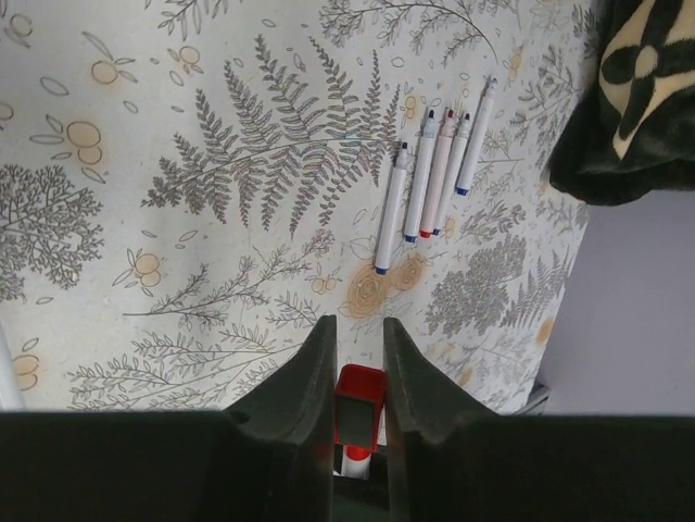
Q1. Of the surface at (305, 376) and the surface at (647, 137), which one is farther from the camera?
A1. Of the surface at (647, 137) and the surface at (305, 376), the more distant from the viewpoint is the surface at (647, 137).

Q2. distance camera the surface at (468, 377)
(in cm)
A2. The surface at (468, 377) lies at roughly 48.3 cm from the camera.

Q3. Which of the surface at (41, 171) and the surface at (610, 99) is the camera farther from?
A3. Of the surface at (41, 171) and the surface at (610, 99), the camera is farther from the surface at (610, 99).

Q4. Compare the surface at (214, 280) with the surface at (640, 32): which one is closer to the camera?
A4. Between the surface at (214, 280) and the surface at (640, 32), the lens is nearest to the surface at (214, 280).

